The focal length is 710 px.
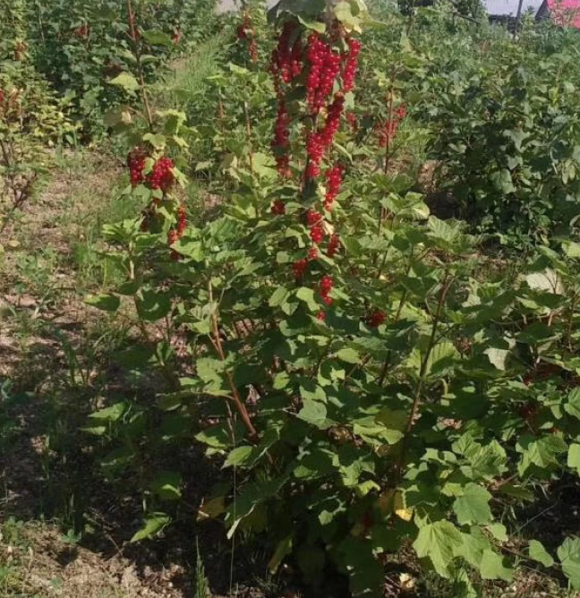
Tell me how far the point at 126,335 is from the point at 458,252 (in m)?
2.51

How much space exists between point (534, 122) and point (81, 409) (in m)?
4.00

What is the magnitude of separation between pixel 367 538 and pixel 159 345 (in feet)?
3.34

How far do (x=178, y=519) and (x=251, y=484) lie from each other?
46cm

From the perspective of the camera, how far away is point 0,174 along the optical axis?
4.60m

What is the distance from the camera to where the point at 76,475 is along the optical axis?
3.13 meters

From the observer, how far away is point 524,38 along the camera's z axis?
889 centimetres

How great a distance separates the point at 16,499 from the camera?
295 centimetres

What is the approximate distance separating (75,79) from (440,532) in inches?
250

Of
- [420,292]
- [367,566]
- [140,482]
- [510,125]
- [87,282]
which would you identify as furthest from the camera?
[510,125]

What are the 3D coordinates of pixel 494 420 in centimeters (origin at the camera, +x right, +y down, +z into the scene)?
(65, 38, 224)

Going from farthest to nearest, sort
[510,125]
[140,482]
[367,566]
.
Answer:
[510,125], [140,482], [367,566]

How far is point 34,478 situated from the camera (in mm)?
3081

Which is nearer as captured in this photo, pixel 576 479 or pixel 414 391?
pixel 414 391

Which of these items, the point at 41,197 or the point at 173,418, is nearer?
the point at 173,418

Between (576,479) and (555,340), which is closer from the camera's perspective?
(555,340)

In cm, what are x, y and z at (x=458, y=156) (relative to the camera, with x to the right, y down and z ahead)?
(136, -115, 572)

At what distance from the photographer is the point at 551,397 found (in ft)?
7.01

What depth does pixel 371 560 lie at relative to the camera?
247cm

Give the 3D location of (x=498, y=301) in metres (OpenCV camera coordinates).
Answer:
(0.60, 0.01, 2.05)

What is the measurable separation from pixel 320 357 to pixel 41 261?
2902mm

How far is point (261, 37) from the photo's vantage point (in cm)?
769

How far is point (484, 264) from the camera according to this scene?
5198 millimetres
